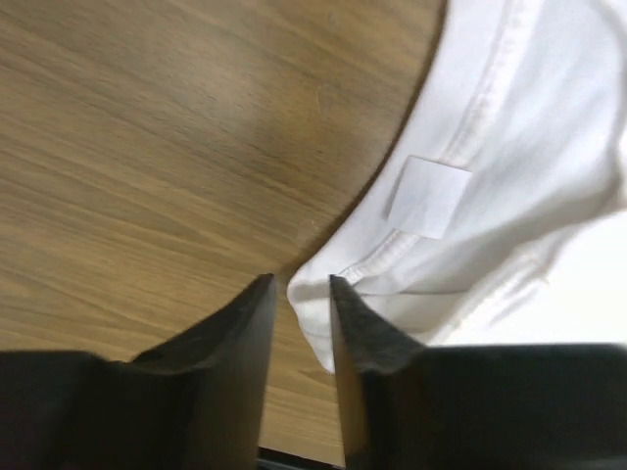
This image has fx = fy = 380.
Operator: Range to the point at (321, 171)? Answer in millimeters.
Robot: 156 millimeters
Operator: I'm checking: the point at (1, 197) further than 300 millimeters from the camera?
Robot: Nope
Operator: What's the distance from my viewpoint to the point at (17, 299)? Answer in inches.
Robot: 7.9 inches
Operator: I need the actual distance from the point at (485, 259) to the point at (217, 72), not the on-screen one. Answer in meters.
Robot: 0.132 meters
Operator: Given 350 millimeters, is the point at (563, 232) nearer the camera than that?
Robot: Yep
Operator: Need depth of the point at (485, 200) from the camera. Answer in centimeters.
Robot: 15.7 centimeters
